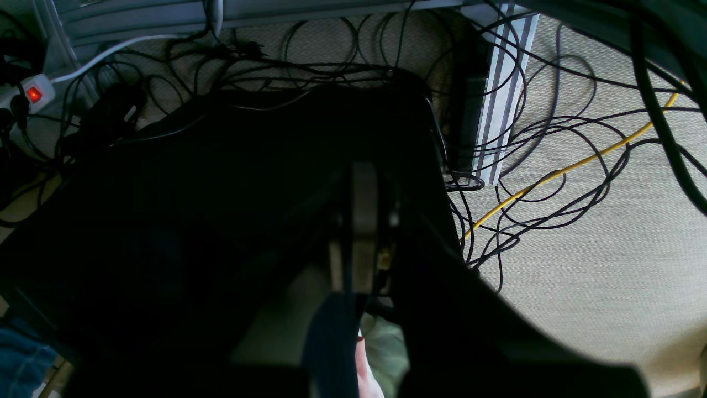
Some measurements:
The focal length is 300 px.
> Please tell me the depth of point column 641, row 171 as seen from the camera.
Maybe 0.602m.
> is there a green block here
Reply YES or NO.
NO
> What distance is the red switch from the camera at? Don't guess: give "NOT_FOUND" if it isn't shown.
Close to 0.456m.
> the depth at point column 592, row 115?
Approximately 0.538m.
